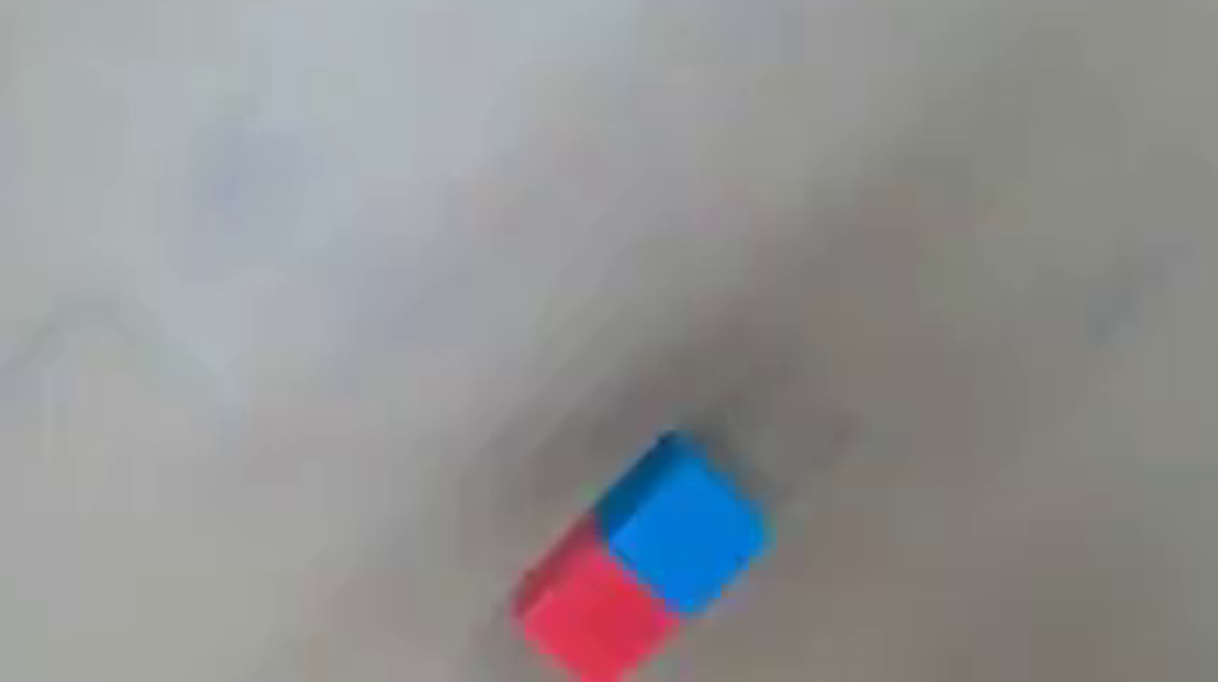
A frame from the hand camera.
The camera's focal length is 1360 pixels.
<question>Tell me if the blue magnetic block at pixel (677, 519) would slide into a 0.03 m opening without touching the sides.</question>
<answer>No.</answer>
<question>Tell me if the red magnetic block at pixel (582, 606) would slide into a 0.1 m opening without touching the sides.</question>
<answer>Yes.</answer>
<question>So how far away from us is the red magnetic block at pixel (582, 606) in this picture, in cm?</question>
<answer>Around 39.1 cm.</answer>
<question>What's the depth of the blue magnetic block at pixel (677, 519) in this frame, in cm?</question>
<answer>Around 38.5 cm.</answer>
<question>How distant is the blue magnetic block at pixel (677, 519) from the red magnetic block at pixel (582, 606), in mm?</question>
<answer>Around 37 mm.</answer>
